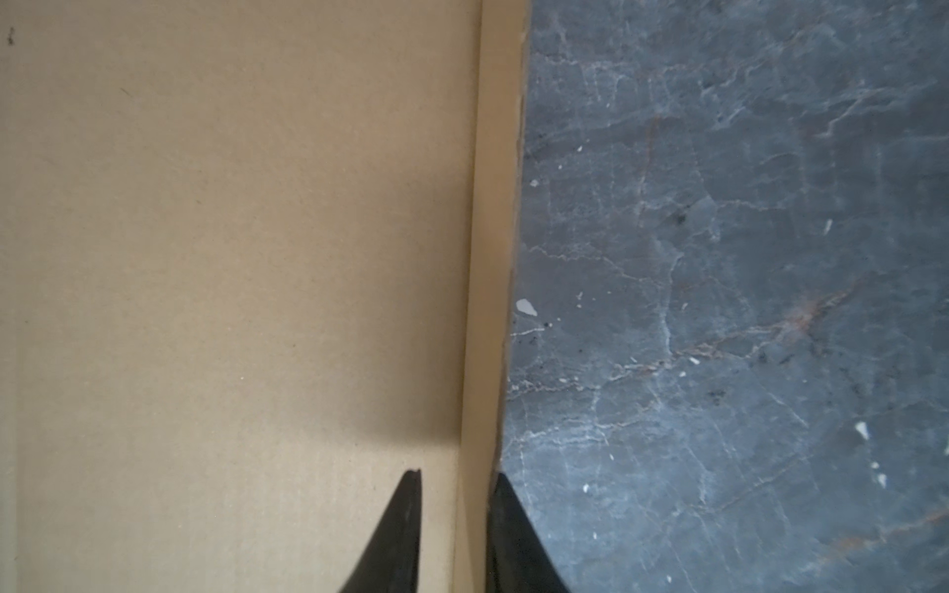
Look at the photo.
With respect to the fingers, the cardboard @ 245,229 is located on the left.
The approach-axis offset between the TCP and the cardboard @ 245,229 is 54 millimeters.
